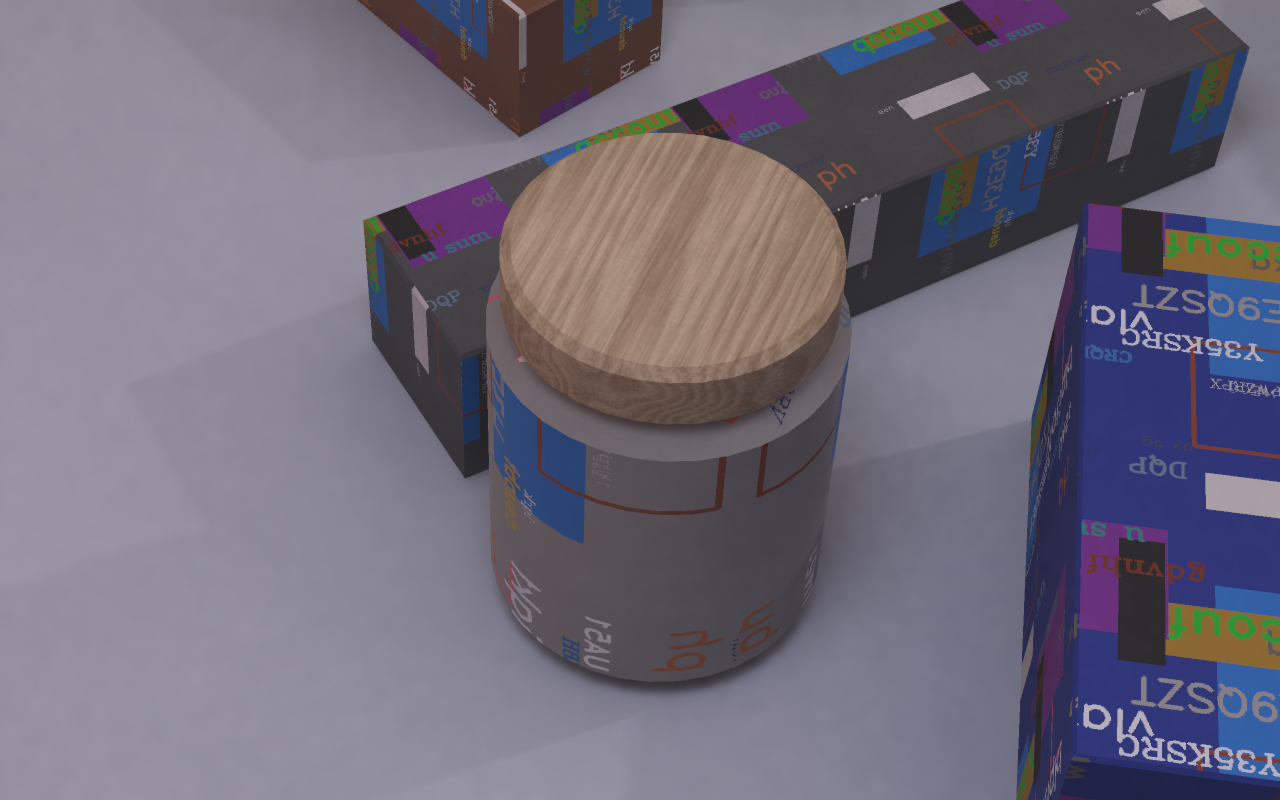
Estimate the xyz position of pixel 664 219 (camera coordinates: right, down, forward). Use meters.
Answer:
(0.004, -0.033, 0.436)

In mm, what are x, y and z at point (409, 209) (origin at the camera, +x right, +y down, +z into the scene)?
(-49, -41, 513)

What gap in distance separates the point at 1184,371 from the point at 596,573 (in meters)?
0.118

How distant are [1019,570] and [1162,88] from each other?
0.124m

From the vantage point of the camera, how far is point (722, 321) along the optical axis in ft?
1.376

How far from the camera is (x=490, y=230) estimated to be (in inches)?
20.08

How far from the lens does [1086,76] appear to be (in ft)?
1.801

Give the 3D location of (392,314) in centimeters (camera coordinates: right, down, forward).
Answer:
(-5.4, -1.9, 51.9)

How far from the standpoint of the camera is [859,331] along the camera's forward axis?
549mm

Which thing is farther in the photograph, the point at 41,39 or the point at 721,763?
the point at 41,39

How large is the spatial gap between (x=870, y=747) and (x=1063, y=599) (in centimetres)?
6.2

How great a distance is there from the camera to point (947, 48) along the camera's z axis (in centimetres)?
55.4

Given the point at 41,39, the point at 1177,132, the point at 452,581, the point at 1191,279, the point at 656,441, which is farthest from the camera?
the point at 41,39

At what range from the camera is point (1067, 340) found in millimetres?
480

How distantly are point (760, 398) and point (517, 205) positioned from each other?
5.8 centimetres

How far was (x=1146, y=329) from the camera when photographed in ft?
1.505

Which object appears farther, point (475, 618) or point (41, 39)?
point (41, 39)

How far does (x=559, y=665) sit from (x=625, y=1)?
0.588 ft

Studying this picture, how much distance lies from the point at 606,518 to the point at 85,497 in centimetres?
13.2

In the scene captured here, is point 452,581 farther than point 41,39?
No

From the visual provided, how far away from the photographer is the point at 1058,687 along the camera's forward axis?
42.4cm

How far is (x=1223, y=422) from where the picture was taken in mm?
444

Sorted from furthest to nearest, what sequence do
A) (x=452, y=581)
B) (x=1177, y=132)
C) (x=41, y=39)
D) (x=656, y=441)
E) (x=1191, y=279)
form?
(x=41, y=39) → (x=1177, y=132) → (x=452, y=581) → (x=1191, y=279) → (x=656, y=441)
